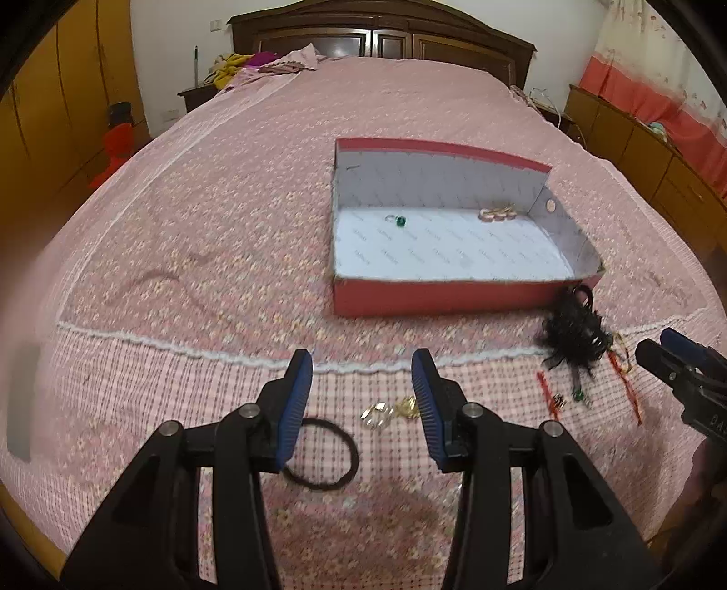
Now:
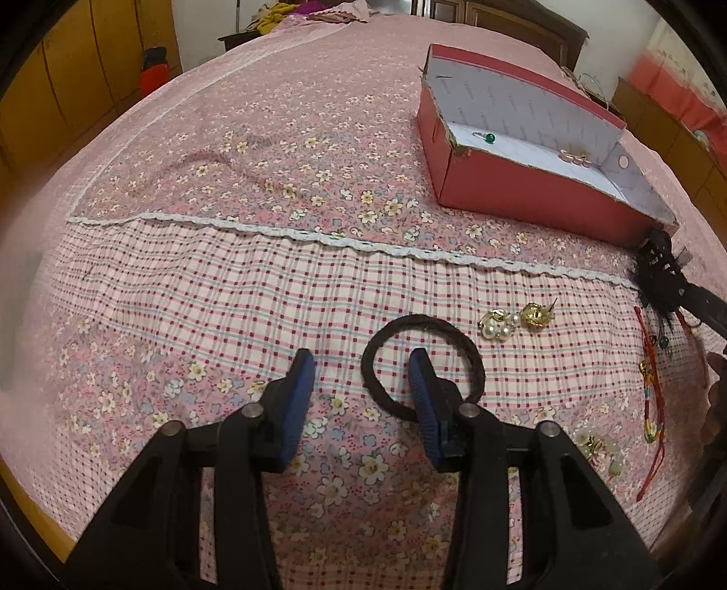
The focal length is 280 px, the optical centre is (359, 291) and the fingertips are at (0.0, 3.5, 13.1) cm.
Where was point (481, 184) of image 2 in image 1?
[364, 302]
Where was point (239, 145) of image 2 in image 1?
[184, 262]
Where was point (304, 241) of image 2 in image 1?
[232, 363]
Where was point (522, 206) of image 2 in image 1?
[408, 308]
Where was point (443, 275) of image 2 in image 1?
[332, 382]
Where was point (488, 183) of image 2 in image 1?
[370, 300]
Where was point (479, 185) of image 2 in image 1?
[363, 302]
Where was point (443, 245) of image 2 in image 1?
[334, 357]
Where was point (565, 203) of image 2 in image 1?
[450, 299]
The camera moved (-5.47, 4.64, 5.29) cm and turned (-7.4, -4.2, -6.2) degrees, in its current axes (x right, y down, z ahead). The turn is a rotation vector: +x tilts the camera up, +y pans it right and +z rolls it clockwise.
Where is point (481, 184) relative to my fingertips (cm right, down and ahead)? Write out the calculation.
Same point in image 1: (364, 302)
Lens distortion: too large to triangulate
Depth ≈ 15.0 cm
Right of the camera ≈ 7.5 cm
Down from the camera ≈ -6.5 cm
Offset = (right, down, depth) − fingertips = (7.5, -6.5, 15.0) − (0.0, 3.5, 13.1) = (7.5, -10.0, 1.9) cm
Between the fingers? no
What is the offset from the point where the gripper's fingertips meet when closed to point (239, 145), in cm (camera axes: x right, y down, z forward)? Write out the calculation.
Same point in image 1: (184, 262)
Lens distortion: too large to triangulate
Depth ≈ 20.6 cm
Right of the camera ≈ -10.6 cm
Down from the camera ≈ -12.8 cm
Offset = (right, down, depth) − fingertips = (-10.6, -12.8, 20.6) − (0.0, 3.5, 13.1) = (-10.6, -16.3, 7.5) cm
Between the fingers? no
